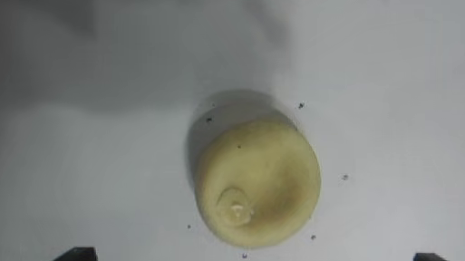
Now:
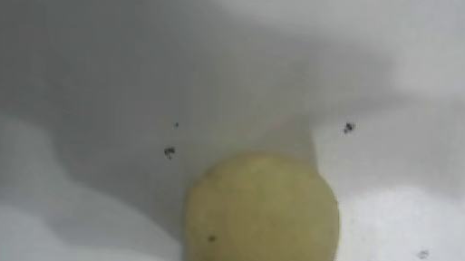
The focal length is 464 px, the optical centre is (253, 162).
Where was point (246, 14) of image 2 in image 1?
[251, 54]
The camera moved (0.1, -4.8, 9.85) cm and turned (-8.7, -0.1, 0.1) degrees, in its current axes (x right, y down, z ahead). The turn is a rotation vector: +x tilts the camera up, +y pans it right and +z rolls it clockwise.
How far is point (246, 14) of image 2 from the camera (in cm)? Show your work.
Match in image 1: (251, 54)
Lens distortion: small
With the camera's turn undone = (251, 54) rotated by (8.7, 0.1, -0.1) degrees = (251, -24)
Parallax in y = -24 - 14 = -38 px
Pixels from centre = -24 - 162 = -186 px
Depth = (focal length * move down - pixels from centre * move ahead) / parallax = (464 * (-4.8) - (-186) * 9.85) / (-38) = (-2227.2 - (-1832.1)) / (-38) = -395.1 / (-38) = 10.4 cm
